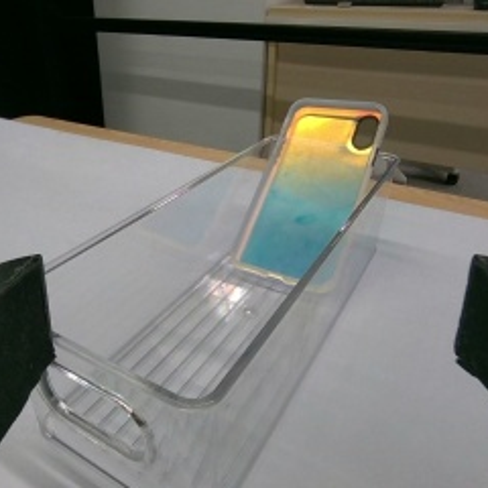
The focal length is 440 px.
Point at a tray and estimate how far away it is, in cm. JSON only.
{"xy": [190, 332], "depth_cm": 25.4}
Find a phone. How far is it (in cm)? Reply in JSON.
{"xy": [316, 179], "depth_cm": 31.7}
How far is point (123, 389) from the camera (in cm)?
13.5
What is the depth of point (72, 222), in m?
0.377
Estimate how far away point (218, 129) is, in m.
1.647
